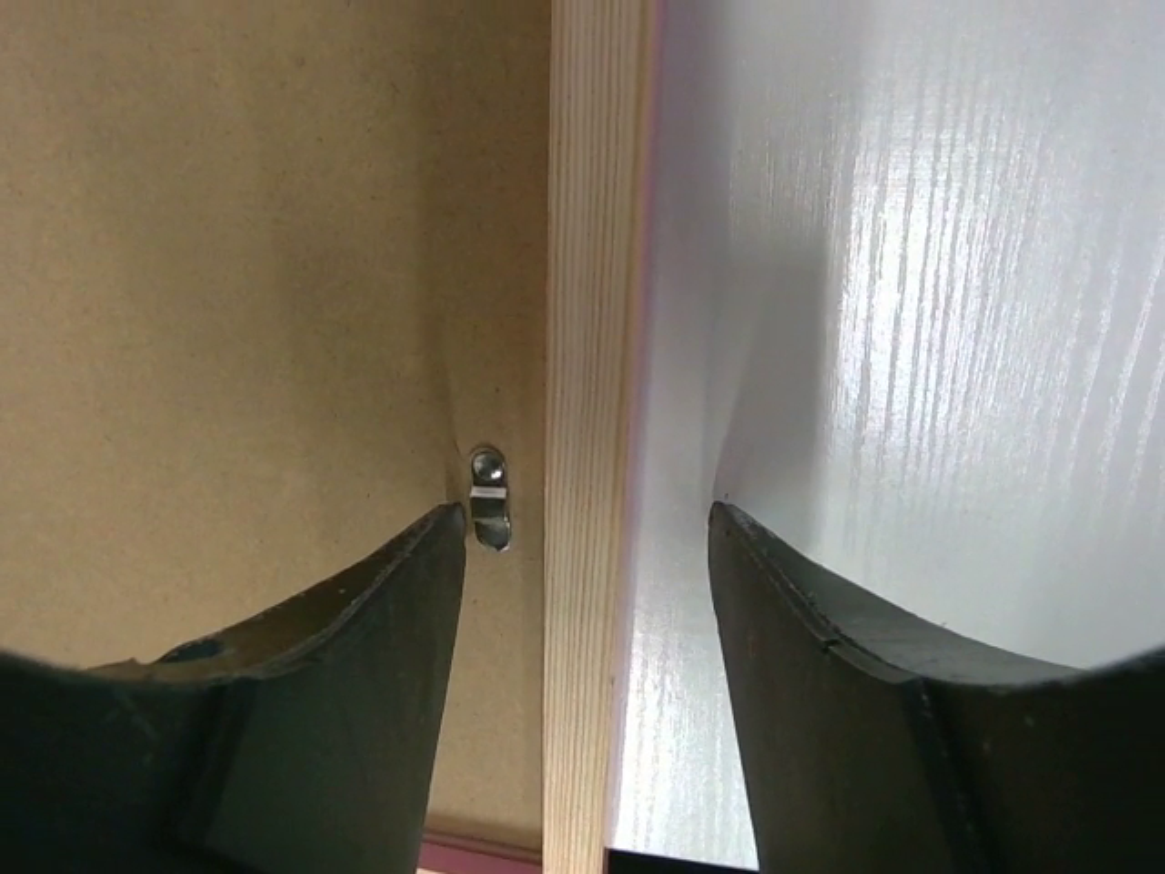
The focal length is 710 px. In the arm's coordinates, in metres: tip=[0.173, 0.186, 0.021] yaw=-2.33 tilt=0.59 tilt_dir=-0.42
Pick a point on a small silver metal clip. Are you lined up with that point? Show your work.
Small silver metal clip: pixel (488, 496)
Going straight down, the gripper lands at: (576, 513)
Error right in the image ≈ -0.020 m
Error up in the image ≈ 0.002 m
Image right, in the arm's axes = (cos(yaw), sin(yaw)) = (cos(-2.33), sin(-2.33)) = (-0.688, -0.725)
Image up, in the arm's axes = (-sin(yaw), cos(yaw)) = (0.725, -0.688)
Move = error right × image right + error up × image up = -0.020 × (-0.688, -0.725) + 0.002 × (0.725, -0.688) = (0.015, 0.013) m
Target = tip + move = (0.173, 0.186) + (0.015, 0.013) = (0.188, 0.199) m
Length of the move = √(0.015² + 0.013²) = 0.01985 m
Lined up (within 0.02 m)? 0.01985 < 0.02, so yes
